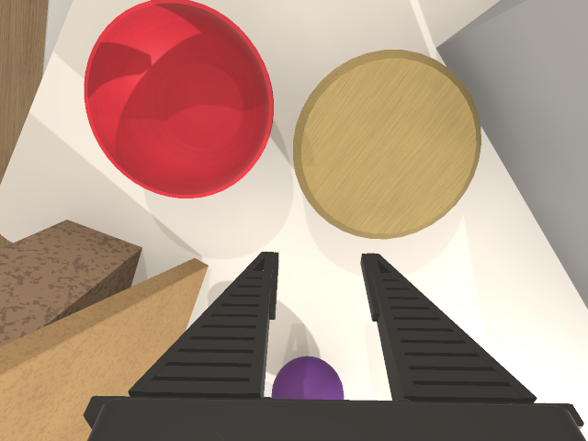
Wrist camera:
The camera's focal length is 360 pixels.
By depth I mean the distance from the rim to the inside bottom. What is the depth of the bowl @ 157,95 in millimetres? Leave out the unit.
37

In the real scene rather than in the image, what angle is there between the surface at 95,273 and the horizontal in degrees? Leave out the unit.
90

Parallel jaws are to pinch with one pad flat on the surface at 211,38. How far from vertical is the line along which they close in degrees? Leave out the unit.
58

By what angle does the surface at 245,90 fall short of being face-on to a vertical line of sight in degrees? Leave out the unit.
44

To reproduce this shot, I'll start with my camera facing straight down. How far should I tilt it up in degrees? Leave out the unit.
16

